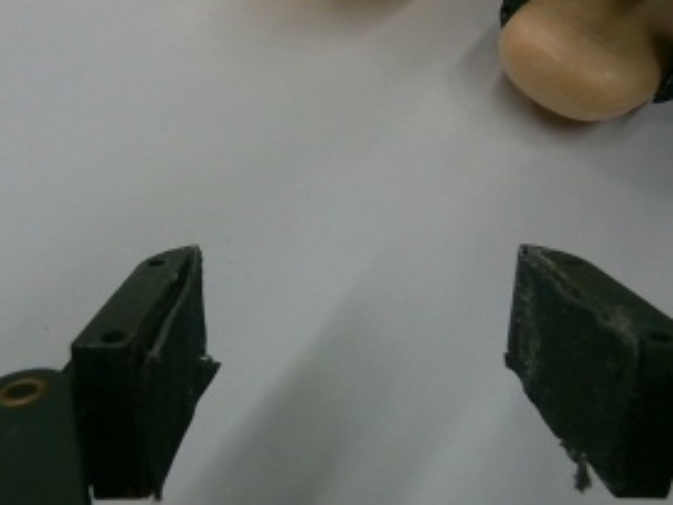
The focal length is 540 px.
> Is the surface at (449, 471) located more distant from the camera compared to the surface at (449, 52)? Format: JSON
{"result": false}
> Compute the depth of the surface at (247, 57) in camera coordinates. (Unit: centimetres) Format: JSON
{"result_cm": 21.6}
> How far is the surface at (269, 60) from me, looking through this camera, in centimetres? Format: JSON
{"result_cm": 21.6}
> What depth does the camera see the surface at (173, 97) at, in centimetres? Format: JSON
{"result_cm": 20.2}
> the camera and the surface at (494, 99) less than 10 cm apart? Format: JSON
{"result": false}
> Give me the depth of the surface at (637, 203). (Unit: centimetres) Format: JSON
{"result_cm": 19.1}
